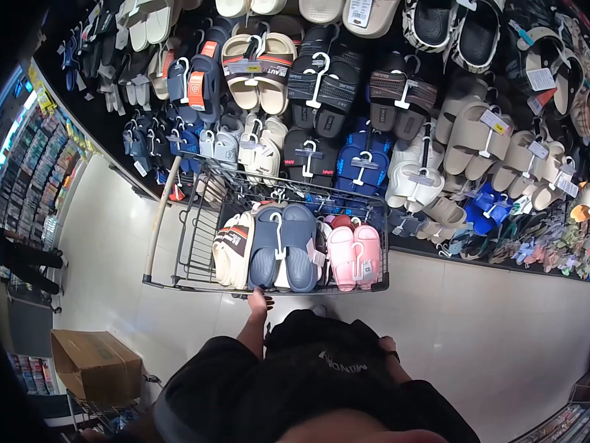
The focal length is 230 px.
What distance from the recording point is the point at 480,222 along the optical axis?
32.36 inches

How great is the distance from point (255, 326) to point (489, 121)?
2.757 ft

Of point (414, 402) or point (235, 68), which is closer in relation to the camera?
point (414, 402)

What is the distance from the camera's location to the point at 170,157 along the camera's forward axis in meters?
1.037

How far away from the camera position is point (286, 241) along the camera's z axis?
2.292 ft

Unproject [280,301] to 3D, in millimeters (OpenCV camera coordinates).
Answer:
(-100, 511, 1389)

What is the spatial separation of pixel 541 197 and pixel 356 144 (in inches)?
32.31

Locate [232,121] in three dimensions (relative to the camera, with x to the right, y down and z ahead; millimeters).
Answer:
(-278, -420, 873)

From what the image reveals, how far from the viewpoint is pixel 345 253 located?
0.802 m

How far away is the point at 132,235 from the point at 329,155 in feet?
6.312

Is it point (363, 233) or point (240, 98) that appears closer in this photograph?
point (240, 98)

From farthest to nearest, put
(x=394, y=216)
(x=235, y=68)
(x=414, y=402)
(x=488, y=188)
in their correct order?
(x=394, y=216)
(x=488, y=188)
(x=235, y=68)
(x=414, y=402)

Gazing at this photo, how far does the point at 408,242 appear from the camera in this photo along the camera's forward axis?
4.877 ft

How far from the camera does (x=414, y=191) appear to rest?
2.600ft

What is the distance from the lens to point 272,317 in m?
1.218

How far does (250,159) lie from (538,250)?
188.0cm

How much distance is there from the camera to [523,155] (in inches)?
15.33

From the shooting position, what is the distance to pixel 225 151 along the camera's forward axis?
35.91 inches

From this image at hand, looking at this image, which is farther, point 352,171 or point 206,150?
point 206,150

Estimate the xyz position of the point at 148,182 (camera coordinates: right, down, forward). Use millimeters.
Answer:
(-1115, -280, 1417)

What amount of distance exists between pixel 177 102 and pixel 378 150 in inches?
30.11

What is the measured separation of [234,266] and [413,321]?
1.267m

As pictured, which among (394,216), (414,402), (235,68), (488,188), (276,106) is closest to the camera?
(414,402)
